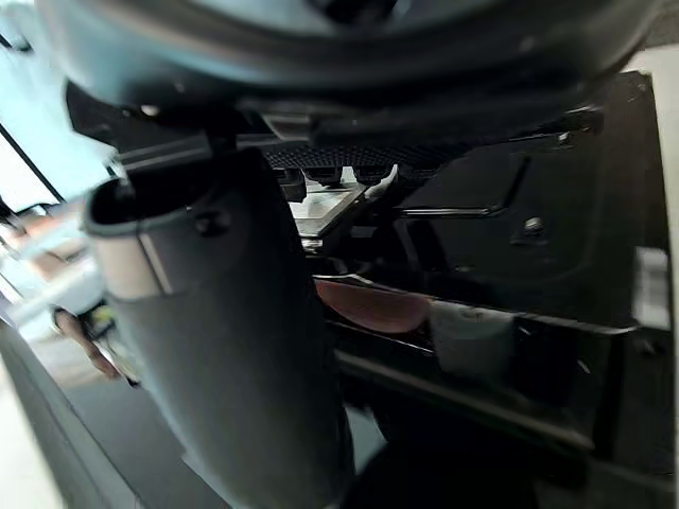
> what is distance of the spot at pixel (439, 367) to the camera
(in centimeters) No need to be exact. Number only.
14
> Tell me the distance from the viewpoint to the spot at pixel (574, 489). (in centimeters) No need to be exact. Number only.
10
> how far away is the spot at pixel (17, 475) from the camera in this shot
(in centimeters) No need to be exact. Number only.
11
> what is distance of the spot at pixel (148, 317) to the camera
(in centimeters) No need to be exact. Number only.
5
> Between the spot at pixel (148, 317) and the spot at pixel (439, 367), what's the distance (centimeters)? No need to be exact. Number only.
12
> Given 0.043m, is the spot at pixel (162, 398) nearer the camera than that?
no
